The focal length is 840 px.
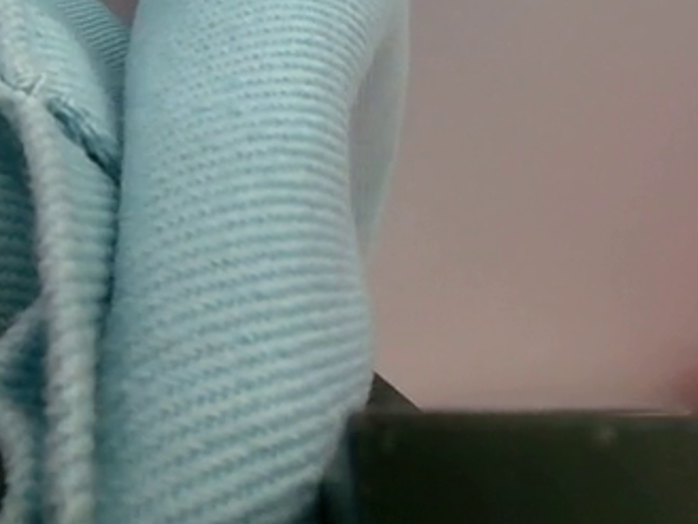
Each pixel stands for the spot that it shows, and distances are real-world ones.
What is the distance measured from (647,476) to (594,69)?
32.6 centimetres

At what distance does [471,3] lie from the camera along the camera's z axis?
0.985ft

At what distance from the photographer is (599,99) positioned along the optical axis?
1.154ft

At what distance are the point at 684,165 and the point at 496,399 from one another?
0.701 ft

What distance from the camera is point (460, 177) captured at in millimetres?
376

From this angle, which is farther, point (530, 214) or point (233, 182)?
point (530, 214)

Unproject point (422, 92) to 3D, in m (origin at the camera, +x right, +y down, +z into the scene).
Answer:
(0.029, -0.067, 0.331)

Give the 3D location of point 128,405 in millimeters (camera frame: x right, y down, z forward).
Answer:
(-18, 12, 67)

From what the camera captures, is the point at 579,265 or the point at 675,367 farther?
the point at 675,367

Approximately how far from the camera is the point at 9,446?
7.1cm

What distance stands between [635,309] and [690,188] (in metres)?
0.103

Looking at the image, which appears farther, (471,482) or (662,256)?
(662,256)

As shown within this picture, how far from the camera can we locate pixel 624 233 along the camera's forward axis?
1.418 ft

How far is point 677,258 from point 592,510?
45.5 cm

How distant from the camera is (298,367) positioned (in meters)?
0.070

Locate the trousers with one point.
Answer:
[237,216]

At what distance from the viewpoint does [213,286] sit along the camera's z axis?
73 millimetres

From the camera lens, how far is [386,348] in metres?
0.483
